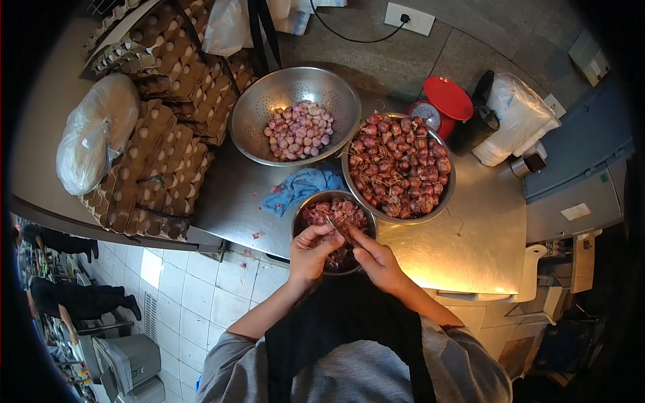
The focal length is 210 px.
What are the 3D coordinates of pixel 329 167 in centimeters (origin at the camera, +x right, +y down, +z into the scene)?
(0.9, -10.5, 54.6)

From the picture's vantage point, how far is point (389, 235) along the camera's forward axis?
526 mm

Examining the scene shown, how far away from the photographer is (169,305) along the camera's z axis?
4.215 ft

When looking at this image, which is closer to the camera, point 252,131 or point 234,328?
point 234,328

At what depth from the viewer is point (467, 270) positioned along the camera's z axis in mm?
496

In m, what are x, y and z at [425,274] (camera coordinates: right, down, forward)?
(0.277, 0.187, 0.503)

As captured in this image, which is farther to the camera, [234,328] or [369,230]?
[369,230]

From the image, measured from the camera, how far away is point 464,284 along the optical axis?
1.613ft

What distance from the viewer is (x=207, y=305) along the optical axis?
4.156ft

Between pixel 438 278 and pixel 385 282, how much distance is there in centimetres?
31.4

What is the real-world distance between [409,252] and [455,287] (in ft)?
0.650

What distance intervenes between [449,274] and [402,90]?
60.7cm

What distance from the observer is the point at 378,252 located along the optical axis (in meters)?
0.315

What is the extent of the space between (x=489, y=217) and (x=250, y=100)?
2.725 ft

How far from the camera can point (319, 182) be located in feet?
1.727

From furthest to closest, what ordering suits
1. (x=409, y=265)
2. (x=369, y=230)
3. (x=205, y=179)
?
(x=205, y=179) > (x=409, y=265) > (x=369, y=230)

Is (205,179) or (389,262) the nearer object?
(389,262)

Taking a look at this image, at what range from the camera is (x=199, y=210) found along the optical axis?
54.7 cm

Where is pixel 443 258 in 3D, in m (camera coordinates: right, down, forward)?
(0.335, 0.149, 0.506)

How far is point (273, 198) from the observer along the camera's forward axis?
21.14 inches

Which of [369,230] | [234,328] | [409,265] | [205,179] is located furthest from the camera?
[205,179]

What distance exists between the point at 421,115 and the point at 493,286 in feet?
2.021

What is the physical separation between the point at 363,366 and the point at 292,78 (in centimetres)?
68.2
